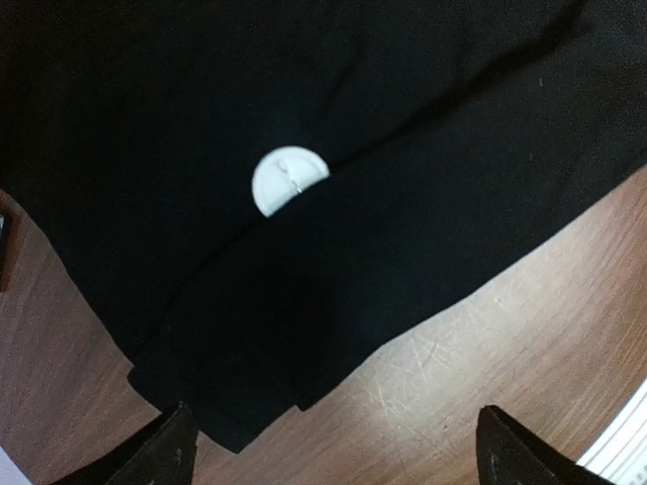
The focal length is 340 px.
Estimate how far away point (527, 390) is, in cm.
18.7
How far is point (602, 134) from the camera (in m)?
0.171
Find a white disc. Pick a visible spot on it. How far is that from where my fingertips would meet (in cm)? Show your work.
Where the fingertips would meet: at (335, 428), depth: about 9.3 cm
White disc: at (290, 181), depth: about 17.8 cm
Ahead = object depth - fingertip depth = 17.8 - 9.3 = 8.5 cm
Right of the fingertips: about -2.3 cm
Down from the fingertips: about -9.1 cm
Total distance = sqrt(ahead^2 + right^2 + down^2) = sqrt(8.5^2 + (-2.3)^2 + (-9.1)^2) = 12.7 cm
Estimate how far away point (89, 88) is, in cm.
17.5
